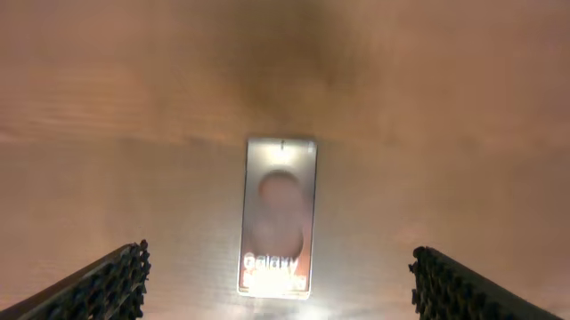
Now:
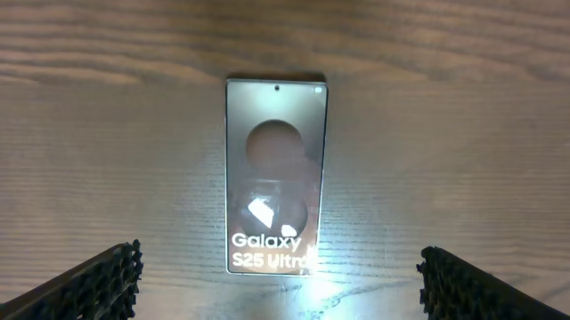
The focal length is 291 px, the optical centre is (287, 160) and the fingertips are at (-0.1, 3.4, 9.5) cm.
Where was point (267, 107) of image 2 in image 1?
[275, 159]
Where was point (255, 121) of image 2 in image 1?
[266, 170]
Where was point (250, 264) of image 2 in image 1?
[257, 283]
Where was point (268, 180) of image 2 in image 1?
[274, 214]
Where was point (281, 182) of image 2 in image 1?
[284, 216]
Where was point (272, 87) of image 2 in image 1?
[279, 144]
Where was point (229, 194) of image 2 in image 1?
[244, 224]
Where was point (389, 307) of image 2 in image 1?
out of view
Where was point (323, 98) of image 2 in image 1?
[314, 153]
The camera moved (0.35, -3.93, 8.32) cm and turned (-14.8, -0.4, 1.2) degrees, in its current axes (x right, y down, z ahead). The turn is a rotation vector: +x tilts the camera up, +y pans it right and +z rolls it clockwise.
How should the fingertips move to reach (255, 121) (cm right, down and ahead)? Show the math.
Match in image 1: (266, 170)
Lens distortion: small
Without the rotation = (266, 170) rotated by (14.8, 0.4, -1.2) degrees = (267, 94)
Parallax in y = 94 - 121 = -27 px
Pixels from centre = 94 - 160 = -66 px
Depth = (focal length × move down - pixels from centre × move ahead) / parallax = (291 × (-3.93) - (-66) × 8.32) / (-27) = (-1143.63 - (-549.12)) / (-27) = -594.51 / (-27) = 22.0 cm
Right of the camera = (x - centre x) × depth / focal length = (255 - 287) × 22.0 / 291 = -2.4 cm
Down from the camera = (y - centre y) × depth / focal length = (121 - 160) × 22.0 / 291 = -2.9 cm
From the fingertips = (right, down, depth) - fingertips = (-2.4, -2.9, 22.0) - (-0.1, 3.4, 9.5) = (-2.3, -6.3, 12.5) cm
Between the fingers? no
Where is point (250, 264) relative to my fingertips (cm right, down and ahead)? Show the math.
Match in image 1: (257, 283)
Lens distortion: small
Without the rotation = (257, 283) rotated by (14.8, 0.4, -1.2) degrees = (263, 202)
Parallax in y = 202 - 264 = -62 px
Pixels from centre = 202 - 160 = 42 px
Depth = (focal length × move down - pixels from centre × move ahead) / parallax = (291 × (-3.93) - 42 × 8.32) / (-62) = (-1143.63 - 349.44) / (-62) = -1493.07 / (-62) = 24.1 cm
Right of the camera = (x - centre x) × depth / focal length = (250 - 287) × 24.1 / 291 = -3.1 cm
Down from the camera = (y - centre y) × depth / focal length = (264 - 160) × 24.1 / 291 = 8.6 cm
From the fingertips = (right, down, depth) - fingertips = (-3.1, 8.6, 24.1) - (-0.1, 3.4, 9.5) = (-3.0, 5.2, 14.6) cm
Between the fingers? no
